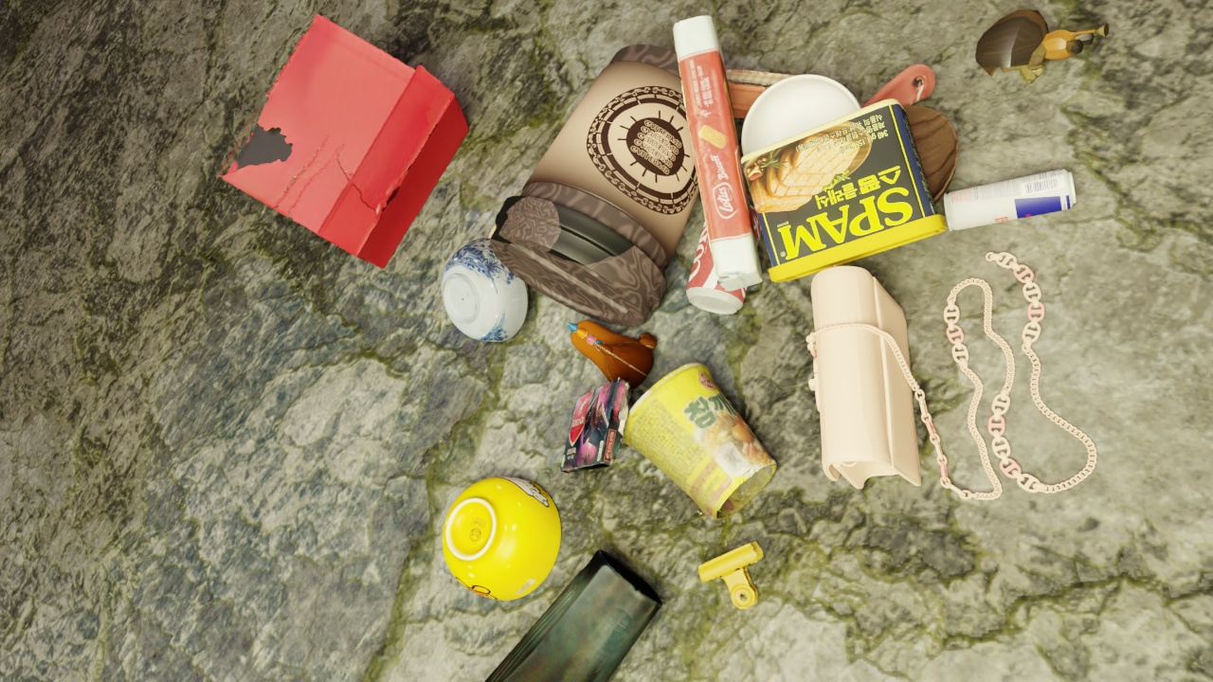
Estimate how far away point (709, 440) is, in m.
0.684
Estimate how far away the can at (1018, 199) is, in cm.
70.5
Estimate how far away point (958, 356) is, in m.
0.592
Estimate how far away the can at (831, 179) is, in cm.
69.6
